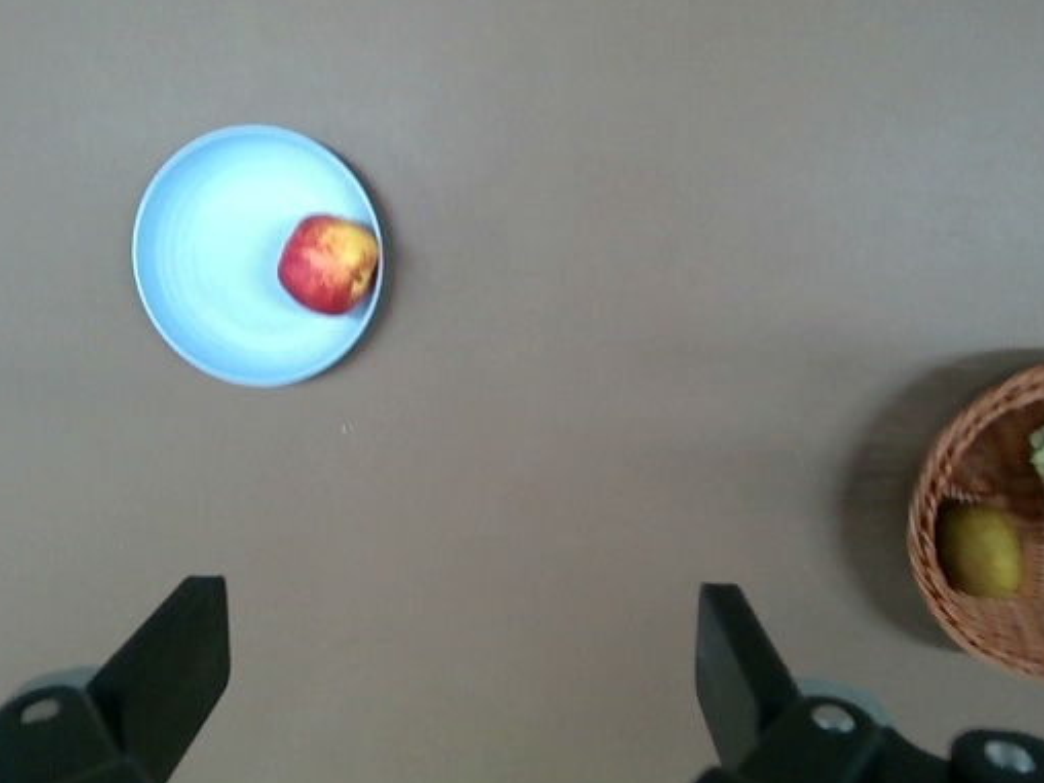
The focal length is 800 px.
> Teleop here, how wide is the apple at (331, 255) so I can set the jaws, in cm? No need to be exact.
~7 cm
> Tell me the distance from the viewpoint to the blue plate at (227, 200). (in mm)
~630 mm
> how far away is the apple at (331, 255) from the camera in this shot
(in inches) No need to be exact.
~22 in
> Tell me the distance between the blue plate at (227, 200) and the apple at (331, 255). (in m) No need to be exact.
~0.12 m
